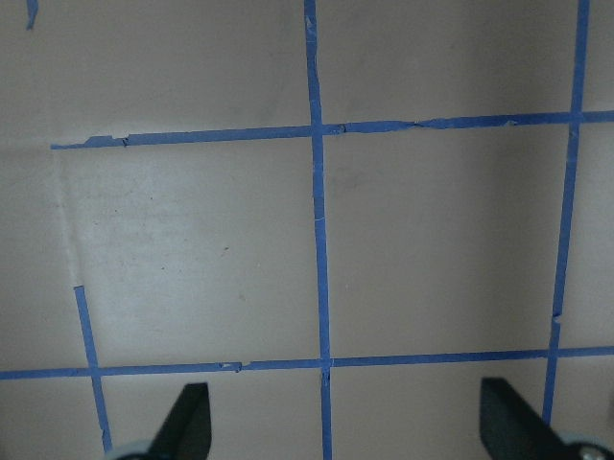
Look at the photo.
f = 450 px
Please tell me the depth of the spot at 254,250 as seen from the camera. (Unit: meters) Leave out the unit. 0.443
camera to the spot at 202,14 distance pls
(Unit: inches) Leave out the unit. 15.4
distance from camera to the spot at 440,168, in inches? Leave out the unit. 16.6
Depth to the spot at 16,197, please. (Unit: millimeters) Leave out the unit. 431
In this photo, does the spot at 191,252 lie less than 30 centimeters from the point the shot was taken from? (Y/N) N
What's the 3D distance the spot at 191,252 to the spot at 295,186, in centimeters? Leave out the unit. 12.4
